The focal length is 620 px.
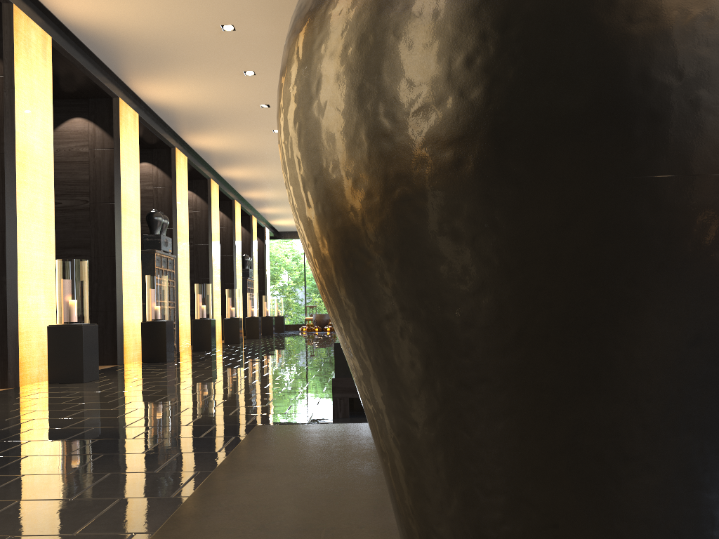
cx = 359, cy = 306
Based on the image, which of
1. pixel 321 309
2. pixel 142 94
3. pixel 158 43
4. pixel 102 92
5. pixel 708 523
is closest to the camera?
pixel 708 523

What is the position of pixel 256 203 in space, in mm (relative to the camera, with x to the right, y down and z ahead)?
(-3392, -3379, 20495)

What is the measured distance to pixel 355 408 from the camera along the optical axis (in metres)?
4.68

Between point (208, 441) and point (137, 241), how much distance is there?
7.60 metres

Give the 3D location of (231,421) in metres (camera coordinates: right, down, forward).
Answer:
(-0.87, 0.78, 4.22)

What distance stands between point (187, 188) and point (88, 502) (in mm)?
11766

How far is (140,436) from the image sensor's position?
3763mm

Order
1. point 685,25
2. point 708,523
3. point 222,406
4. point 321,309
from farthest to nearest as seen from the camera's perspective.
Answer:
1. point 321,309
2. point 222,406
3. point 708,523
4. point 685,25

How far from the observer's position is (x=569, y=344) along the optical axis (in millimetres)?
228

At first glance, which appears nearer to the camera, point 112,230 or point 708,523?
point 708,523

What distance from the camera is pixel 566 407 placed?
236 mm

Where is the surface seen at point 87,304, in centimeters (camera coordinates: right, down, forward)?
(-313, -2, 714)

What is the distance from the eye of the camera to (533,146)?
0.69 ft

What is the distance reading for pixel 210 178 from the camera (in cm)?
1557

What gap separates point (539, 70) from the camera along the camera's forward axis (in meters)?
0.20

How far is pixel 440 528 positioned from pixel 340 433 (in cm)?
78

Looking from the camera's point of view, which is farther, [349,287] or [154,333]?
[154,333]

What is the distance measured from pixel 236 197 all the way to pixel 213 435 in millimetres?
15870

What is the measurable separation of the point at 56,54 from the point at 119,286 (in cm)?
336

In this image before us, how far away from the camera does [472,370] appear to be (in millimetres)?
248

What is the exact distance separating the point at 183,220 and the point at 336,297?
13.4 meters

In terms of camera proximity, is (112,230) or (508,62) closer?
(508,62)

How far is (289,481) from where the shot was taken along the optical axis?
76 cm
